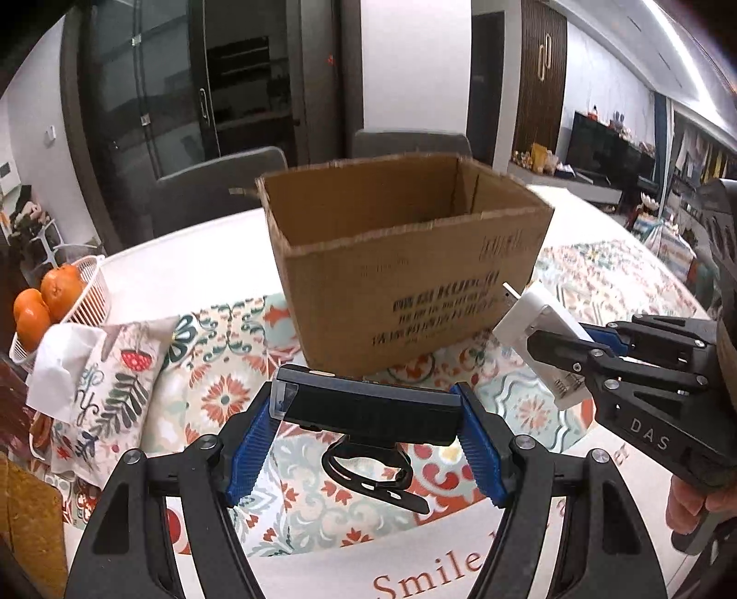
- What distance is the spot at pixel 290,529 from the camera at? Use centimetres. Roughly is fine.
- approx. 16 cm
- Quick one: depth of the spot at pixel 234,512? Use centimetres. Roughly is fine.
- approx. 17 cm
- The spot at pixel 454,518 or the spot at pixel 137,248: which one is nearer the camera?
- the spot at pixel 454,518
